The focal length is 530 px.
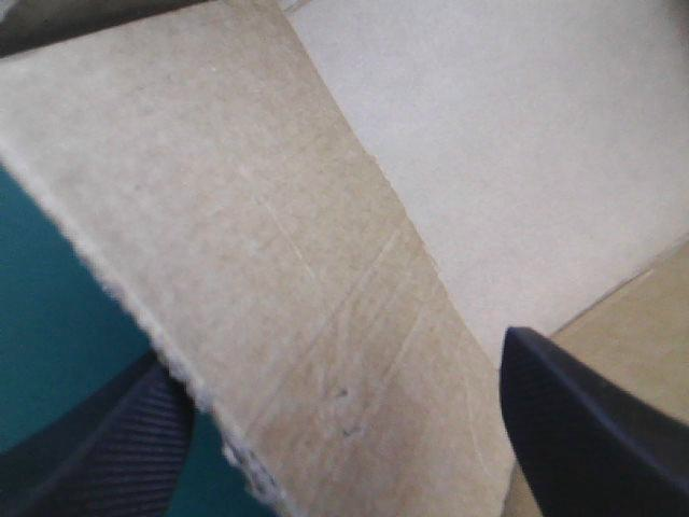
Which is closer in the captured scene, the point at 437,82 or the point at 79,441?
the point at 79,441

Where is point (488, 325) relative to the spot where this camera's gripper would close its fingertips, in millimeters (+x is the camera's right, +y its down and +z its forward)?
(65, 10, 118)

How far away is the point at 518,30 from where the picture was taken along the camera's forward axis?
0.727ft

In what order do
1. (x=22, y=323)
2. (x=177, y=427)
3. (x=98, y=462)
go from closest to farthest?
1. (x=98, y=462)
2. (x=177, y=427)
3. (x=22, y=323)

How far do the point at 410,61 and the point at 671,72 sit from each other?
11.5 cm

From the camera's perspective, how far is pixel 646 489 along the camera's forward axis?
0.219 ft

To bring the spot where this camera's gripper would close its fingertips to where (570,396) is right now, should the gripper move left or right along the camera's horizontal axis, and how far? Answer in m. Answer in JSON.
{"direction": "right", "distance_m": 0.036}

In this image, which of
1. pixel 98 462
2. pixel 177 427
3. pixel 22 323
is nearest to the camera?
pixel 98 462

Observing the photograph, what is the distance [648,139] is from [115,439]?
239 millimetres

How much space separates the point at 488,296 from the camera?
23.6cm

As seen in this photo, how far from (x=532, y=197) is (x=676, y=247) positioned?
0.07 m

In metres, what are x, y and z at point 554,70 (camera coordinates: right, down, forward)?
(0.090, -0.068, 0.226)

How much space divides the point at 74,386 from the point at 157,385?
0.14 meters

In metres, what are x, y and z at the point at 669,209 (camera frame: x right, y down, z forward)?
(0.147, -0.010, 0.240)

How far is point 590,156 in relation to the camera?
0.763 feet

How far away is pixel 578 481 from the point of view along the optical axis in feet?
0.28

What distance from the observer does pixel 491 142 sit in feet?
0.74

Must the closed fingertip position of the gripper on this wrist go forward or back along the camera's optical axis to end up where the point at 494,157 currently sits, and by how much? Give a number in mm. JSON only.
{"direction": "forward", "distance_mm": 107}

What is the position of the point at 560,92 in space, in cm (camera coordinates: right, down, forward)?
(9.3, -5.9, 22.7)

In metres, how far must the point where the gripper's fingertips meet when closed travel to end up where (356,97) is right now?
0.13

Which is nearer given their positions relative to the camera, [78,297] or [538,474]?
[538,474]

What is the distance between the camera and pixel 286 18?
0.21 meters

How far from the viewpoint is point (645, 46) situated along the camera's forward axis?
229 millimetres

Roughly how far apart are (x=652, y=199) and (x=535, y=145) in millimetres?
60

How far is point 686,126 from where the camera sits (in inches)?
9.30

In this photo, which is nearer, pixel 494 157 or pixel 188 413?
pixel 188 413
